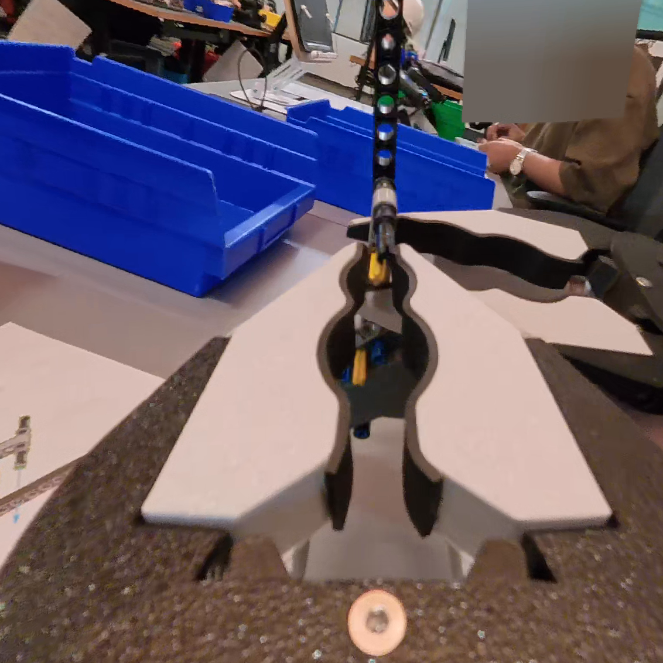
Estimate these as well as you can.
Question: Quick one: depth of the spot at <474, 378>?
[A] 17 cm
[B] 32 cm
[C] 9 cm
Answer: C

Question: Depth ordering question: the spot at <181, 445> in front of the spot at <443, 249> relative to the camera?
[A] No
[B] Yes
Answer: B

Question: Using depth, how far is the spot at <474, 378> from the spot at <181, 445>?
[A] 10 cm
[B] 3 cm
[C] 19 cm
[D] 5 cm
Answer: D

